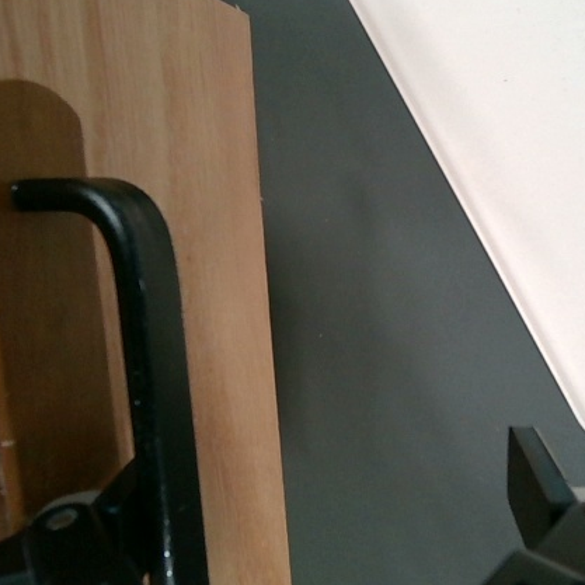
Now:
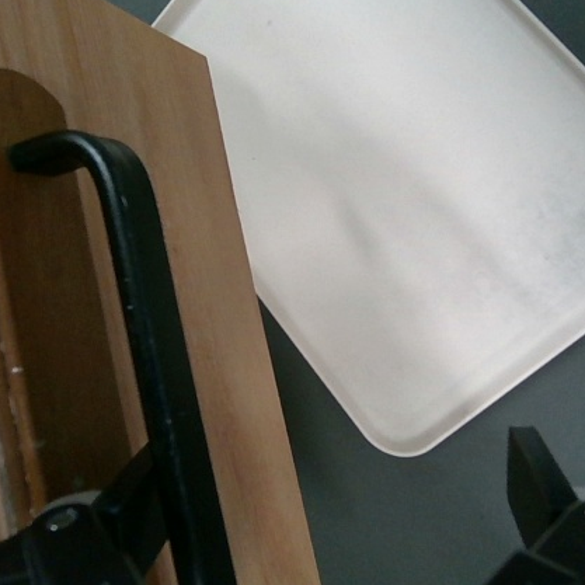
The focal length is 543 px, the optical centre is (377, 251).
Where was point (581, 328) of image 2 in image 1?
out of view
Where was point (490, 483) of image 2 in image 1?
out of view
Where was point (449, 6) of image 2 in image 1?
out of view
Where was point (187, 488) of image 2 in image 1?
on the gripper
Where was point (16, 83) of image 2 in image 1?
moved
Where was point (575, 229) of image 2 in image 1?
out of view
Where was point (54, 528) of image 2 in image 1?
on the gripper
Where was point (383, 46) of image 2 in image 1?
out of view
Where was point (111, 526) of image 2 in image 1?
on the gripper
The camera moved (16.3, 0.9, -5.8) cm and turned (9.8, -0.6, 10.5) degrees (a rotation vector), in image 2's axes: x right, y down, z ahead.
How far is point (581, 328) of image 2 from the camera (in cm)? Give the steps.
Same point in image 1: out of view, so can't triangulate
Depth ~ 34.0 cm
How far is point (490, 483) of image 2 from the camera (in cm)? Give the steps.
Same point in image 1: out of view, so can't triangulate
Depth ~ 36.6 cm
